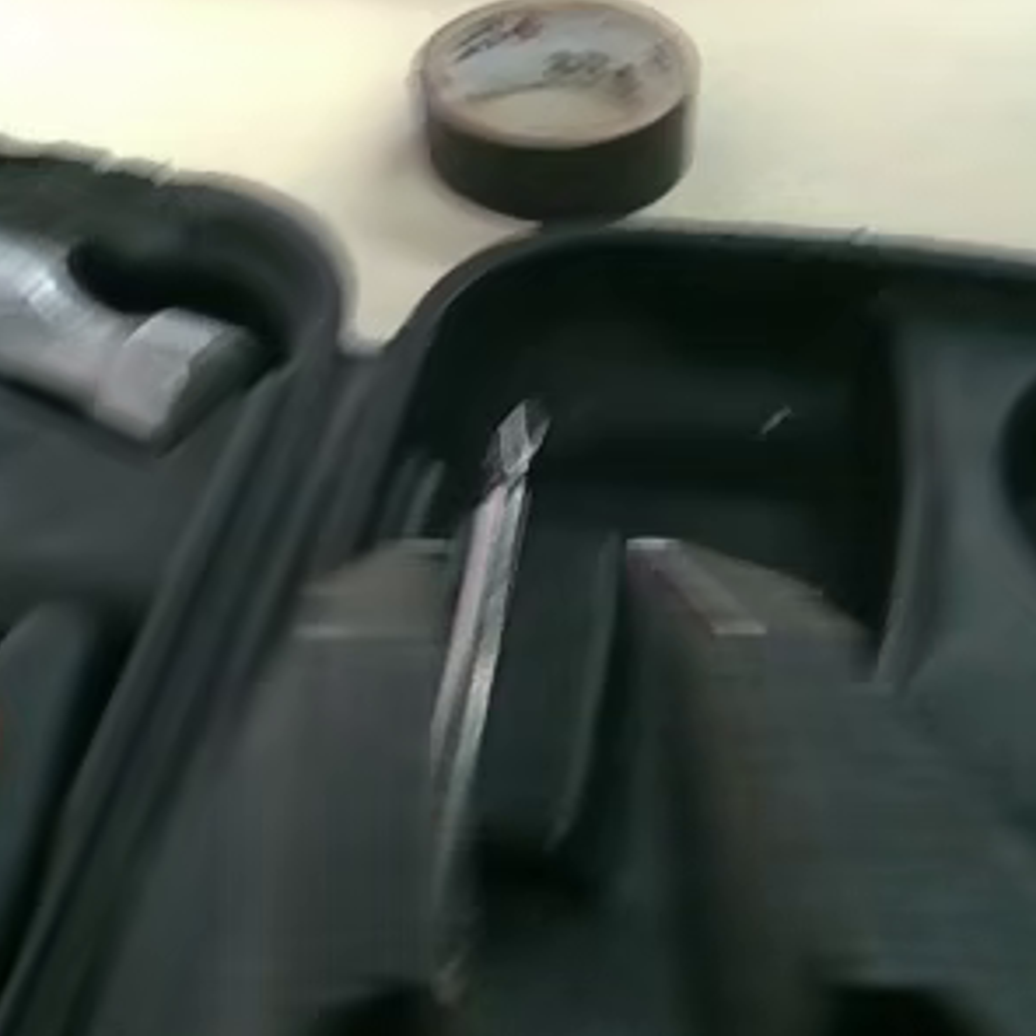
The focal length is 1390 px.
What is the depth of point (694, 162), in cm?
25.3
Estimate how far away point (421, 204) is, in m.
0.249
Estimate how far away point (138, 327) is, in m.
0.194
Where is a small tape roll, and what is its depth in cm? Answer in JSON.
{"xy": [558, 96], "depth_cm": 25.1}
